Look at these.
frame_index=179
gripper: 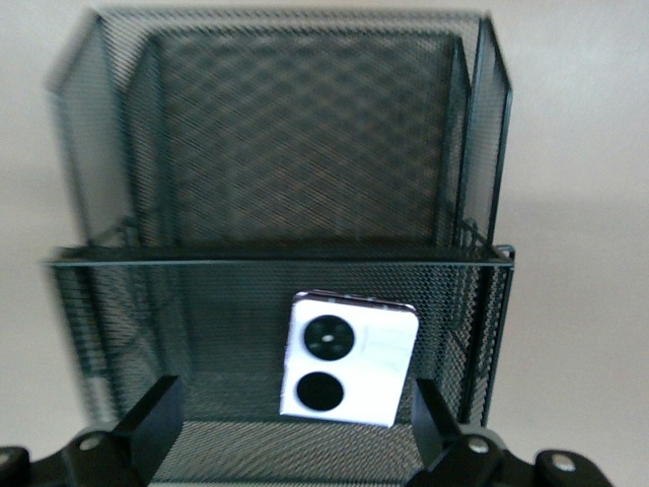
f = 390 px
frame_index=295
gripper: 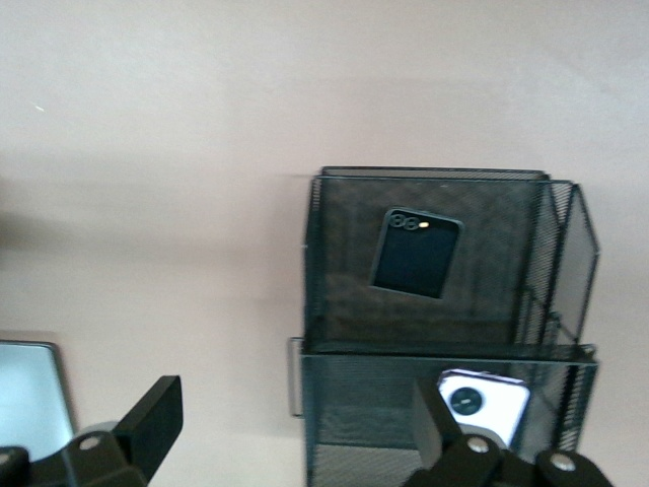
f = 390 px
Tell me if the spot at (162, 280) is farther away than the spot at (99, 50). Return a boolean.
True
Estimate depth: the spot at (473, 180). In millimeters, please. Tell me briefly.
About 422 millimeters.
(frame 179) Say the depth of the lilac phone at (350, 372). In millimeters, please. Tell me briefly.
It's roughly 245 millimeters from the lens.
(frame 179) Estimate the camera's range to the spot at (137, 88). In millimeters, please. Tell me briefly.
291 millimeters or so.
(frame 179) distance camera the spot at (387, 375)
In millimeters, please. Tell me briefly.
Maybe 247 millimeters.
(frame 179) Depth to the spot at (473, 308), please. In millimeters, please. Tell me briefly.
Close to 251 millimeters.
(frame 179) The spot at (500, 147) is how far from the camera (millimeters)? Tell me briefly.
About 217 millimeters.
